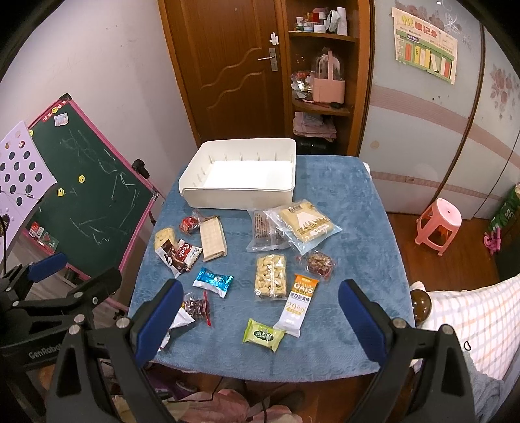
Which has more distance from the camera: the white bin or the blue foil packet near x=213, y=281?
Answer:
The white bin.
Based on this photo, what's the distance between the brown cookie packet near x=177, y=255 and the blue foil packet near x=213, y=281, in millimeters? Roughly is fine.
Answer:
109 mm.
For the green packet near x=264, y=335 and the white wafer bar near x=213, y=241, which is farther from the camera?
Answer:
The white wafer bar.
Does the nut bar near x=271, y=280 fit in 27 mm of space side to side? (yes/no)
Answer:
No.
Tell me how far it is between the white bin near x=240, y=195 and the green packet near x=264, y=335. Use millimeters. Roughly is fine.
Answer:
319 mm.
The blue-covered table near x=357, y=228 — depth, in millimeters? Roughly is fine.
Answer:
459 mm.
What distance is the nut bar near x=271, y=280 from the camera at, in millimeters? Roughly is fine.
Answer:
376 mm.
